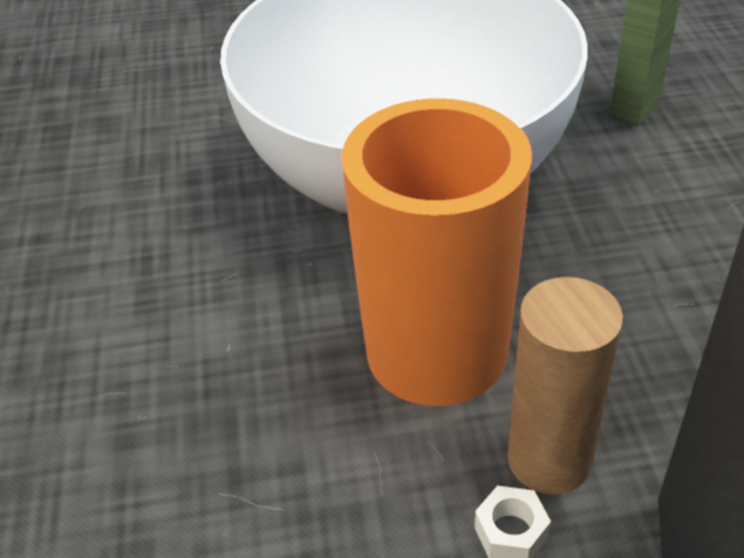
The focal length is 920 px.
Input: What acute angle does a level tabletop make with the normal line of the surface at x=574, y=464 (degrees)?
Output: 0°.
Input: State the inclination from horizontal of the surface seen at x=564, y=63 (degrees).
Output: 76°.
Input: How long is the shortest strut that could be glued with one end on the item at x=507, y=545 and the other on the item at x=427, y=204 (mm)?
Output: 33 millimeters.
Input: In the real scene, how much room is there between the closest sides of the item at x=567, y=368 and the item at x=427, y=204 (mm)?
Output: 15 millimeters.
